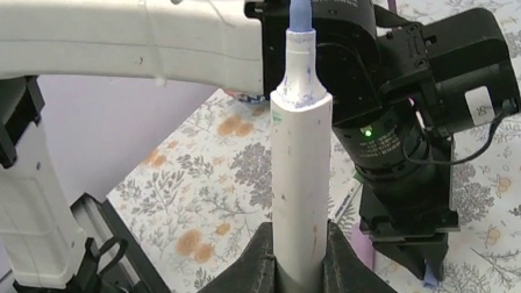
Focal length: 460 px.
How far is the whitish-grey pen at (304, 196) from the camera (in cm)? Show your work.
Actual span: about 1.2 cm
Edges: (273, 196), (328, 196)
Span in pixels = 328 - 273 = 55 px
Depth = focal length * actual span / span in pixels = 460 * 1.2 / 55 = 10.0 cm
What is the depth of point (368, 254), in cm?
45.8
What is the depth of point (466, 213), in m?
0.451
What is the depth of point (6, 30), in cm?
25.0
